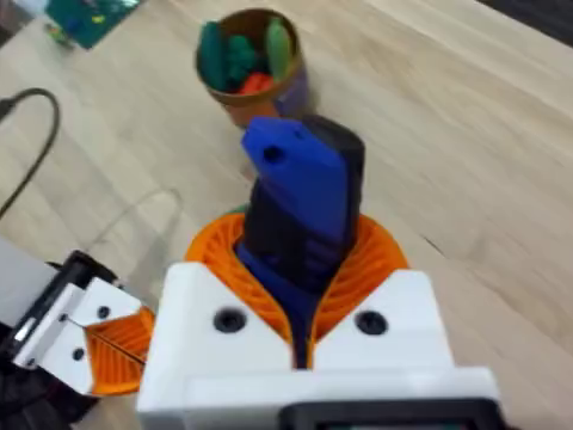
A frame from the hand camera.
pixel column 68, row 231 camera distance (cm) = 62.3
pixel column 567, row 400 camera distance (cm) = 42.3
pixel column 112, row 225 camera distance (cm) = 61.1
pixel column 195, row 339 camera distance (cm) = 12.6
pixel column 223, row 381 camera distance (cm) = 10.8
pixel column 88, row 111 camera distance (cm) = 70.2
